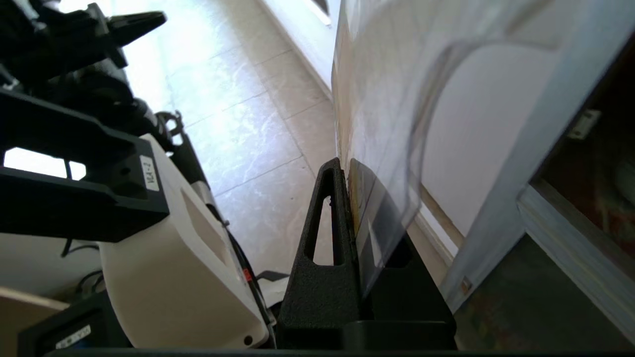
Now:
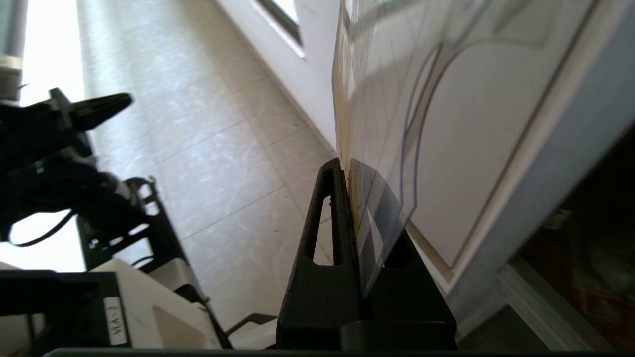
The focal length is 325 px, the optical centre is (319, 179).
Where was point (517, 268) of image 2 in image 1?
[538, 188]
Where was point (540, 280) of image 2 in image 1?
[562, 200]
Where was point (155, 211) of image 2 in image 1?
[179, 141]
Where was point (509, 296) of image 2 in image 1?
[528, 221]
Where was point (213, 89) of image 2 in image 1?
[235, 61]
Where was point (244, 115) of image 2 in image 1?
[265, 87]
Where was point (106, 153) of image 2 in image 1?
hidden
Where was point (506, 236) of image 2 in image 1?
[529, 149]
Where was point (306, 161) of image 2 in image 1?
[325, 134]
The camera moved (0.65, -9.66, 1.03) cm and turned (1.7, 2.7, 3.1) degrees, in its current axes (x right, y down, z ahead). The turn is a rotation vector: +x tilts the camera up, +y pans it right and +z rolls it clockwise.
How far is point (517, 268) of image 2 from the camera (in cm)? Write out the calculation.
Match in image 1: (538, 188)
Lens distortion: small
Without the rotation = (538, 188) rotated by (-1.7, -2.7, -3.1) degrees = (517, 186)
Disparity in y = 186 - 268 = -82 px
Pixels from centre = 186 - 179 = 7 px
Depth = (focal length × move down - pixels from centre × move ahead) / disparity = (325 × (-9.66) - 7 × 1.03) / (-82) = (-3139.5 - 7.21) / (-82) = -3146.71 / (-82) = 38.4 cm
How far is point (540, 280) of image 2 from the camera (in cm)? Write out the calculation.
Match in image 1: (562, 200)
Lens distortion: small
Without the rotation = (562, 200) rotated by (-1.7, -2.7, -3.1) degrees = (540, 196)
Disparity in y = 196 - 280 = -84 px
Pixels from centre = 196 - 179 = 17 px
Depth = (focal length × move down - pixels from centre × move ahead) / disparity = (325 × (-9.66) - 17 × 1.03) / (-84) = (-3139.5 - 17.51) / (-84) = -3157.01 / (-84) = 37.6 cm
